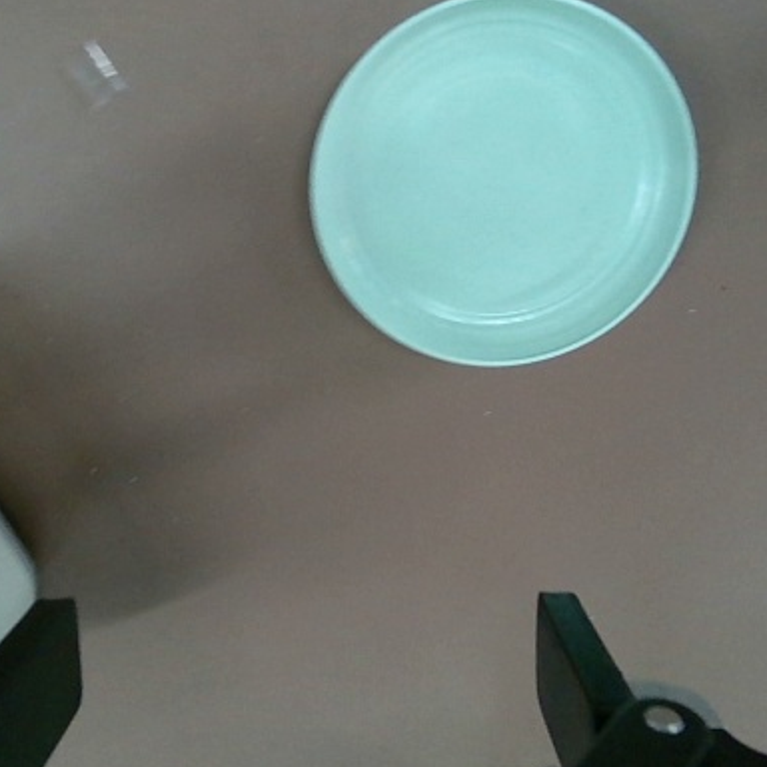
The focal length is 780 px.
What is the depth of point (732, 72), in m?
0.40
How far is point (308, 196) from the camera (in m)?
0.44
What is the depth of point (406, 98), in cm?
40.6
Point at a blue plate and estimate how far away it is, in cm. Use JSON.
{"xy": [504, 162], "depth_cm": 41.9}
